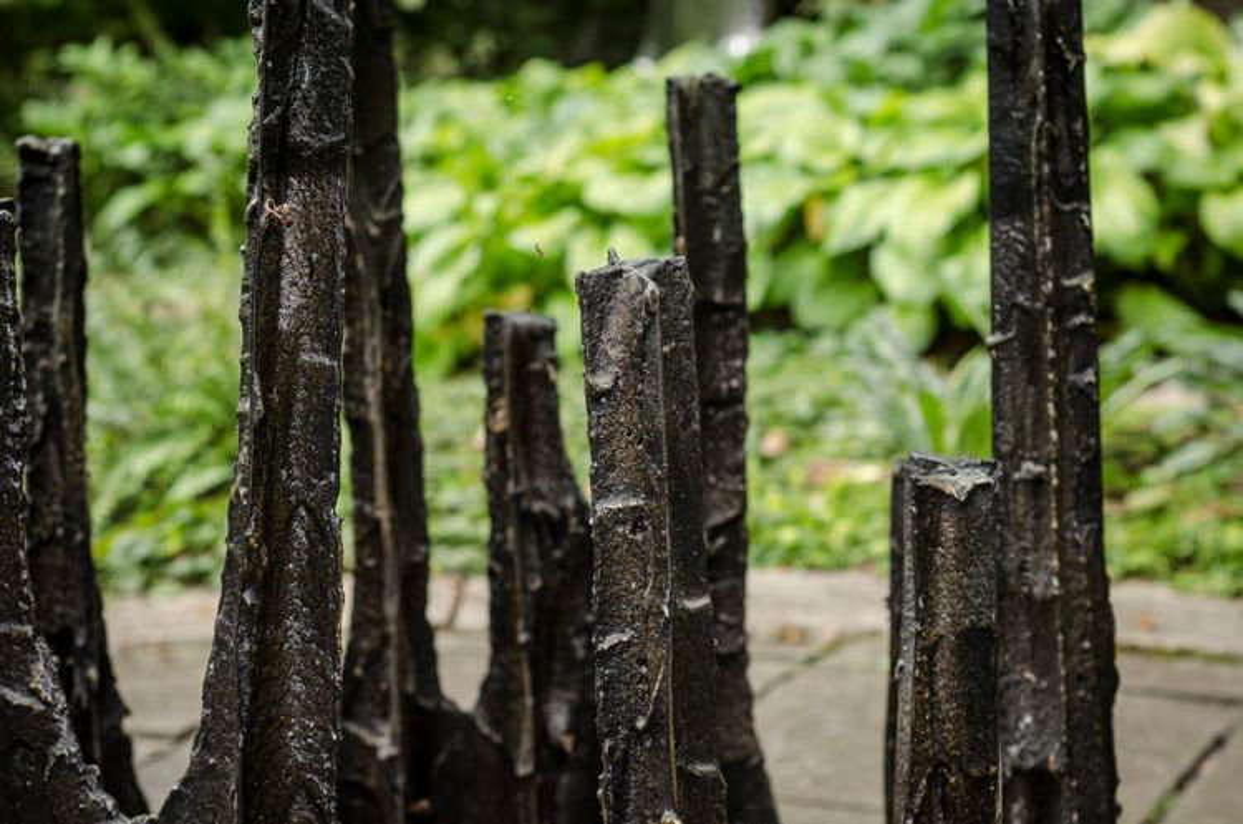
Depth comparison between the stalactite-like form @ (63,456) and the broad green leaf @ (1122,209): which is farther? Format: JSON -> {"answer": "broad green leaf"}
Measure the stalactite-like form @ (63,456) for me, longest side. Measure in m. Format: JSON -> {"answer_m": 0.44}
